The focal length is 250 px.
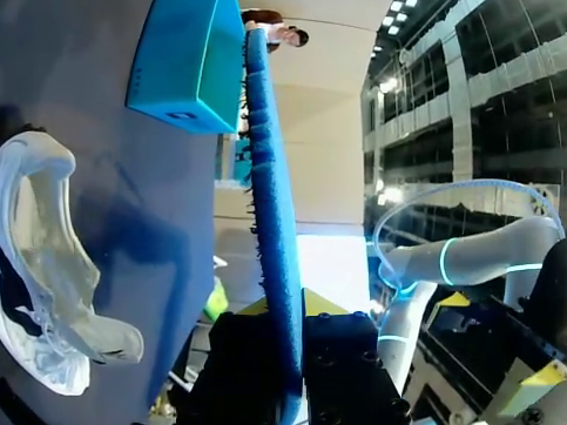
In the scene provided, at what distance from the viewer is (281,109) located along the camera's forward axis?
2464 millimetres

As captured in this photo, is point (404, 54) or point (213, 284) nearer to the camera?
point (213, 284)

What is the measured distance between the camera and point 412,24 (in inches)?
154.91

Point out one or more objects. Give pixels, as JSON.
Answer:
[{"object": "insole", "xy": [34, 260]}]

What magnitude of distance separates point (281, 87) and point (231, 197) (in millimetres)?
1315

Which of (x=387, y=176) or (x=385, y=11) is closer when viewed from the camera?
(x=385, y=11)

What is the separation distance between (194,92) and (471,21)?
201.43 inches

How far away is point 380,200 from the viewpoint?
20.196 feet

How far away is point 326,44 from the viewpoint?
2.052 metres

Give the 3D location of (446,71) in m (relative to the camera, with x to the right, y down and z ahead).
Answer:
(3.176, -2.714, 3.481)

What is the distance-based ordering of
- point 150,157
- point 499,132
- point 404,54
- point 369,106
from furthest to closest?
point 369,106
point 404,54
point 499,132
point 150,157

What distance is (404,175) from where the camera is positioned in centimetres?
538.9

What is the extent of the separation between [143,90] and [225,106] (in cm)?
37.4

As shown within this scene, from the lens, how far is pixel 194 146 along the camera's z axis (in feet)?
2.378

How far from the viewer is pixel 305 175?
8.030 feet

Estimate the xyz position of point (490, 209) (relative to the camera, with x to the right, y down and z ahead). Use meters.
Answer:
(3.428, 0.028, 3.086)

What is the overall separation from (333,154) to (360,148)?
0.321 m

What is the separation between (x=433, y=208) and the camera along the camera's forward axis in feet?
14.931
